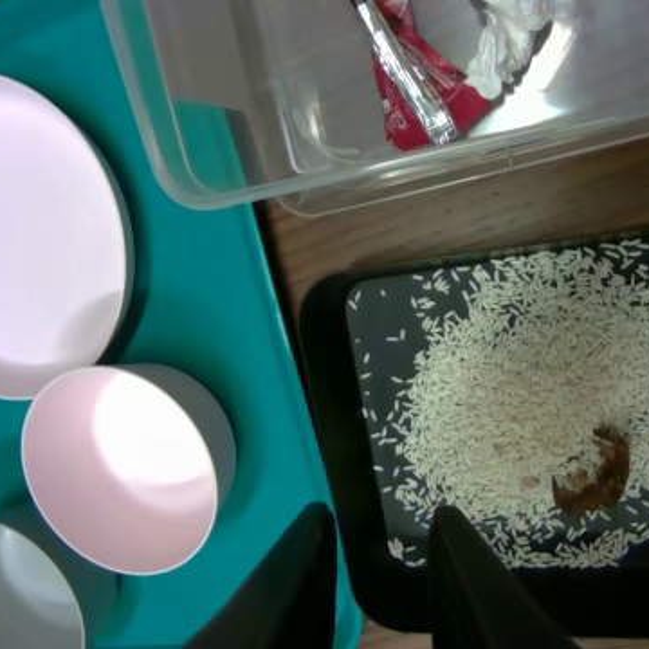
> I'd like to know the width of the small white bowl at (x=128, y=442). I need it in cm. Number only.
12
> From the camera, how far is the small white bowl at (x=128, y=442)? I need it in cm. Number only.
35
